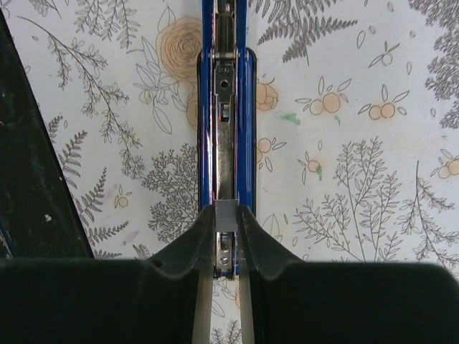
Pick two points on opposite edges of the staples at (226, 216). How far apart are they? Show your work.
Physical span ≈ 1.7 cm
Edges: (226, 199), (226, 232)
Span in pixels = 232 - 199 = 33 px
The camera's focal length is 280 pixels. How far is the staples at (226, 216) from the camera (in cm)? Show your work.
Distance from the camera = focal length · physical span / span in pixels = 280 · 1.7 / 33 = 14.4 cm
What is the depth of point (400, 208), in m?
0.195
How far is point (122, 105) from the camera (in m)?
0.192
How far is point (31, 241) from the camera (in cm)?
22.4
